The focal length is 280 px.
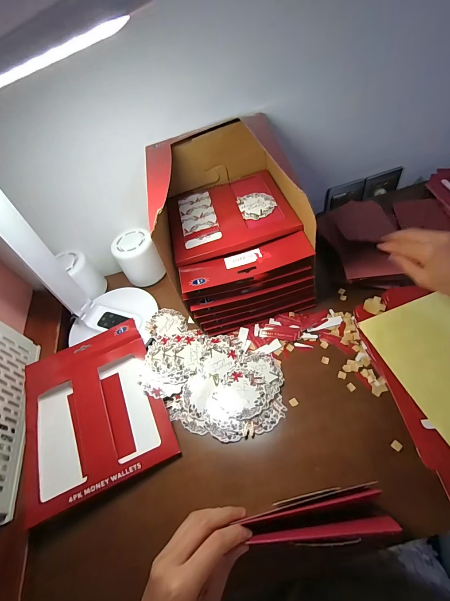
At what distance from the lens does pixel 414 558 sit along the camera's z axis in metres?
0.430

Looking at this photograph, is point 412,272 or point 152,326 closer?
point 412,272

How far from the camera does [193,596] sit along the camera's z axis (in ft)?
0.711

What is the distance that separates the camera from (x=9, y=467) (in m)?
0.382

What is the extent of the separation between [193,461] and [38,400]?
0.245 meters

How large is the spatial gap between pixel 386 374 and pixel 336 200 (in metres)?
0.416

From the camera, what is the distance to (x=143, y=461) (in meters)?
0.374

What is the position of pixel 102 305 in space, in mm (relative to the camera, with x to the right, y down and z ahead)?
(-230, 9, 527)

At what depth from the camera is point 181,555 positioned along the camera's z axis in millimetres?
236

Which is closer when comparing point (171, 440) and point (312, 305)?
point (171, 440)

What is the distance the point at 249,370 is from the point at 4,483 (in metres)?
0.353

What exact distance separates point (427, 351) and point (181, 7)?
84.4 cm

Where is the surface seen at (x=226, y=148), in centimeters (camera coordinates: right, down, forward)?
(0.3, -26.7, 49.3)

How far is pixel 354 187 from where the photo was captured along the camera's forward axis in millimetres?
632

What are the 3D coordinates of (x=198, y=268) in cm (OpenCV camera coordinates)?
(-3.9, -4.8, 41.7)

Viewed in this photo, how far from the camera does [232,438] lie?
384 millimetres

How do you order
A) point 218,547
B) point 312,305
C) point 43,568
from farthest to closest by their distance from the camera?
point 312,305, point 43,568, point 218,547

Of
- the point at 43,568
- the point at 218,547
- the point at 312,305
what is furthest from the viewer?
the point at 312,305

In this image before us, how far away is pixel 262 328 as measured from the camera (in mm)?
473

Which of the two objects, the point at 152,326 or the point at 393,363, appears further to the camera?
the point at 152,326

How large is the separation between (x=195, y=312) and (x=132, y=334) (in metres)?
0.119

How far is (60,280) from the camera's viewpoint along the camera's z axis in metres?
0.446

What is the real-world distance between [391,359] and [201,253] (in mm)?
306
